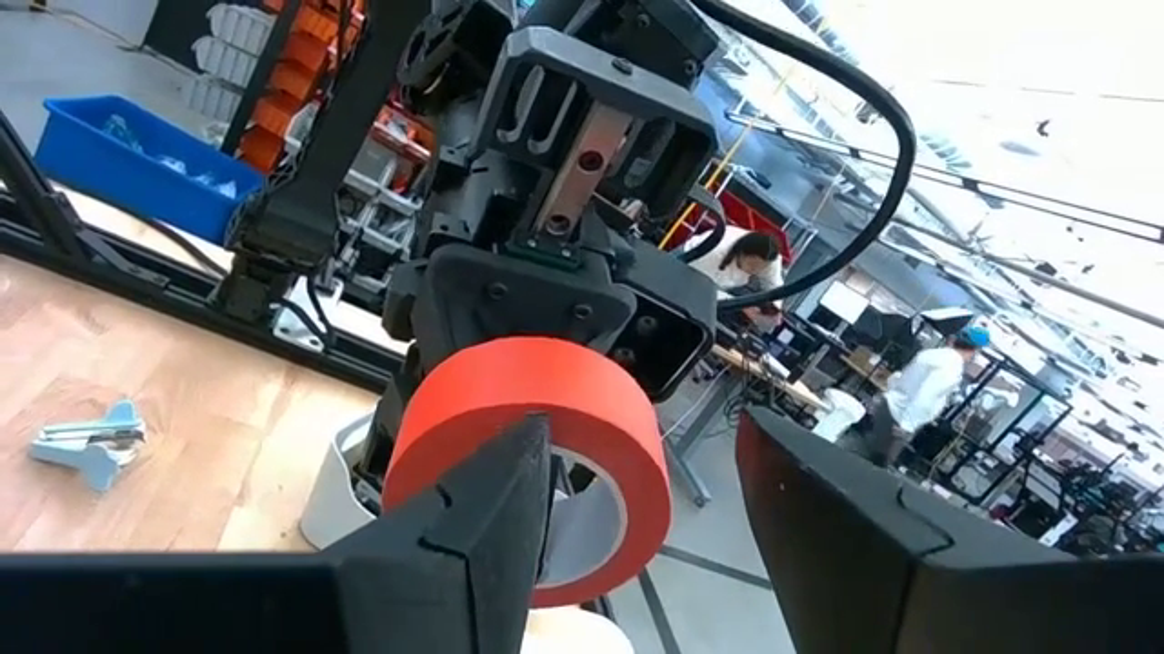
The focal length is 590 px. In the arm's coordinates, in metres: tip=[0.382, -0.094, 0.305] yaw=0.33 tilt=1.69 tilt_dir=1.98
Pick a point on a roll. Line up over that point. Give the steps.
Roll: pixel (542, 378)
Where the gripper would land: (632, 445)
Error right in the image ≈ -0.020 m
Error up in the image ≈ 0.010 m
Image right, in the arm's axes = (cos(yaw), sin(yaw)) = (cos(0.33), sin(0.33)) = (0.946, 0.324)
Image up, in the arm's axes = (-sin(yaw), cos(yaw)) = (-0.324, 0.946)
Move = error right × image right + error up × image up = -0.020 × (0.946, 0.324) + 0.010 × (-0.324, 0.946) = (-0.022, 0.003) m
Target = tip + move = (0.382, -0.094) + (-0.022, 0.003) = (0.360, -0.091) m
Length of the move = √((-0.022)² + 0.003²) = 0.022 m
Lined up already (within 0.02 m)? 0.022 ≥ 0.02, so no
